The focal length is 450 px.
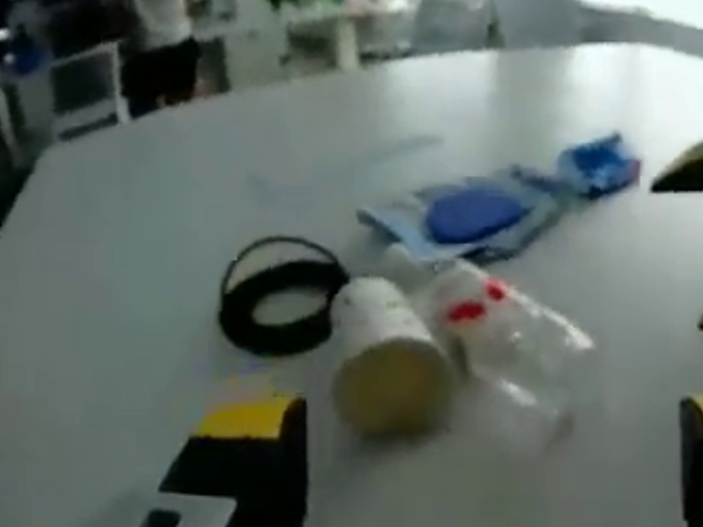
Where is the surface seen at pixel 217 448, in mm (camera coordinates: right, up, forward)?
(-32, -40, 91)

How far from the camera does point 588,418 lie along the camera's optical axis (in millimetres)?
236

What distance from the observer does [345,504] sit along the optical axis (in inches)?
8.79

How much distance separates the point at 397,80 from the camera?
985mm

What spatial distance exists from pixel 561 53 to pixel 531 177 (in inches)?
44.60

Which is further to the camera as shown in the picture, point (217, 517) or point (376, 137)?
point (376, 137)

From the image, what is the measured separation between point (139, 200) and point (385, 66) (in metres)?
0.822

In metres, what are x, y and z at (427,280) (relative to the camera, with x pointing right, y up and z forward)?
(0.053, -0.012, 0.311)

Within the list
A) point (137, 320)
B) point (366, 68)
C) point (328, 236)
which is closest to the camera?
point (137, 320)

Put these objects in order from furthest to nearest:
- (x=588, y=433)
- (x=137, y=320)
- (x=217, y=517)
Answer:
1. (x=137, y=320)
2. (x=588, y=433)
3. (x=217, y=517)

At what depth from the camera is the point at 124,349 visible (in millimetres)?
343

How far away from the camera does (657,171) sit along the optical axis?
497 mm

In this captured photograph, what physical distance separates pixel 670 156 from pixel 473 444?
1.858 feet

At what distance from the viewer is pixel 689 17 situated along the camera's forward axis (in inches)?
62.59

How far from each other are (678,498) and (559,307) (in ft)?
0.593

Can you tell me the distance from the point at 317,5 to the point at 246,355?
11.995 feet

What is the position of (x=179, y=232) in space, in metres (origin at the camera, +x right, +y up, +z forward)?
(-0.203, 0.031, 0.491)

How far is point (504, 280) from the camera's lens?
36.1cm

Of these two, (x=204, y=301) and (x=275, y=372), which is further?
(x=204, y=301)

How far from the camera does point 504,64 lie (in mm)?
1117

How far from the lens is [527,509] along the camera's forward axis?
0.200 meters

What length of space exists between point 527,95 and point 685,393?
0.763 meters

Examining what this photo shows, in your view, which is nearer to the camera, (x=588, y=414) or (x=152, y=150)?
(x=588, y=414)
